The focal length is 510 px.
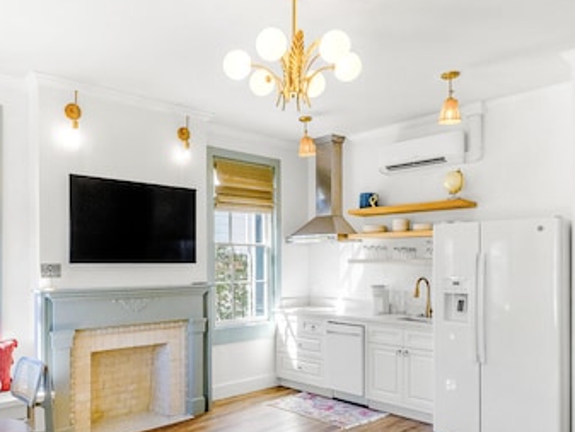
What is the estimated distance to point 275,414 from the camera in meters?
4.67

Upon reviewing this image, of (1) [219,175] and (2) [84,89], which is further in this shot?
(1) [219,175]

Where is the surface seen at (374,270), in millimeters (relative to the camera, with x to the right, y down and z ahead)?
(915, 603, 5588)

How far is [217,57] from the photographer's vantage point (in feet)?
11.8

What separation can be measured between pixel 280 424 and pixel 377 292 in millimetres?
1694

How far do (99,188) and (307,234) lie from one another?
232cm

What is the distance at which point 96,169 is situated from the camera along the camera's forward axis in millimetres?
4105

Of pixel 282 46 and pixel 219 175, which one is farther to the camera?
pixel 219 175

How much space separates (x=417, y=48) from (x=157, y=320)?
9.62ft

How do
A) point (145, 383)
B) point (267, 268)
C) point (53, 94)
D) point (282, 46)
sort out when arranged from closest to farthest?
point (282, 46)
point (53, 94)
point (145, 383)
point (267, 268)

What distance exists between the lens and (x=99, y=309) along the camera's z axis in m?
3.97

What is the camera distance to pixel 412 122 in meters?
5.29

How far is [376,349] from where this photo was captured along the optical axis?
485cm

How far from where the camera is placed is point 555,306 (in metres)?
3.63

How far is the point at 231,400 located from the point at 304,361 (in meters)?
0.90

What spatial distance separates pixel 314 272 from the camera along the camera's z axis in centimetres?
617

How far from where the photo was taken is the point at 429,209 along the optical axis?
5.02m

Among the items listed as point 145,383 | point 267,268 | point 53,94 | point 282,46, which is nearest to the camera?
point 282,46

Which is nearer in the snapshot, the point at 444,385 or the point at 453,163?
the point at 444,385

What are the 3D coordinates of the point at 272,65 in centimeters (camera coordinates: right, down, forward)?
(-13, -110, 391)

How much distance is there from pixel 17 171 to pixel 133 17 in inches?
65.2

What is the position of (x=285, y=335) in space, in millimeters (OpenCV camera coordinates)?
(-35, 1348, 5668)

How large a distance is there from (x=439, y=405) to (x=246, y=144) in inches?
126
